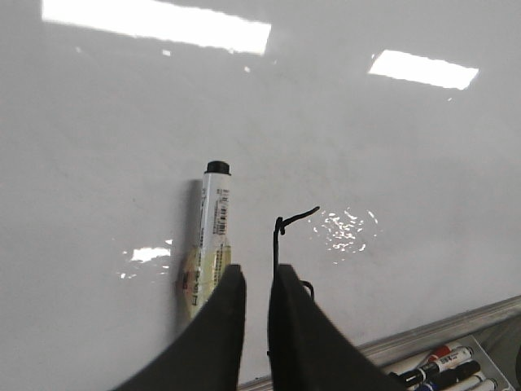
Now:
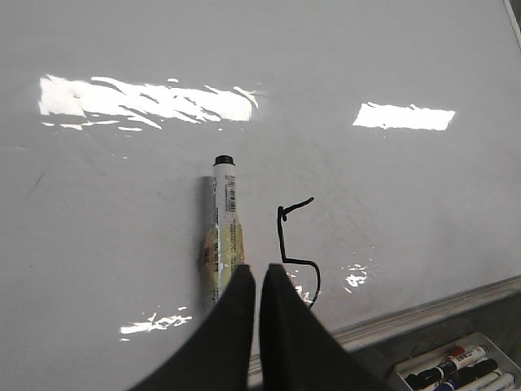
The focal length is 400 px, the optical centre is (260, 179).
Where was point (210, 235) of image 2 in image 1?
[192, 257]
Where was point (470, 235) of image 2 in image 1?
[483, 250]
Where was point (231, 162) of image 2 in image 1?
[226, 171]
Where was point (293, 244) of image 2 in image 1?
[289, 262]
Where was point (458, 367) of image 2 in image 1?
[441, 370]
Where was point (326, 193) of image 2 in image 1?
[334, 202]
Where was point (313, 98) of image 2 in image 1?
[334, 85]
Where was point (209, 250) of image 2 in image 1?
[189, 276]
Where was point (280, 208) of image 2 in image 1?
[279, 219]
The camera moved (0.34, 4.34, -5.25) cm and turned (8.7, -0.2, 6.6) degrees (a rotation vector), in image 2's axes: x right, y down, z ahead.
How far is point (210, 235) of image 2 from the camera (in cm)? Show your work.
Match in image 1: (192, 257)
Lens distortion: small
Without the rotation = (192, 257) rotated by (-8.7, 0.2, -6.6) degrees = (204, 330)
Shift in y = 330 − 235 = 95 px
Pixels from centre = 330 − 179 = 151 px
Depth = (focal length × move down − pixels from centre × move ahead) / shift = (400 × 4.34 − 151 × (-5.25)) / 95 = (1736 − (-792.75)) / 95 = 2528.75 / 95 = 26.6 cm
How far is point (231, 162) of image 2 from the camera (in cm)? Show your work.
Match in image 1: (226, 171)
Lens distortion: small
Without the rotation = (226, 171) rotated by (-8.7, 0.2, -6.6) degrees = (230, 236)
Shift in y = 236 − 162 = 74 px
Pixels from centre = 236 − 179 = 57 px
Depth = (focal length × move down − pixels from centre × move ahead) / shift = (400 × 4.34 − 57 × (-5.25)) / 74 = (1736 − (-299.25)) / 74 = 2035.25 / 74 = 27.5 cm
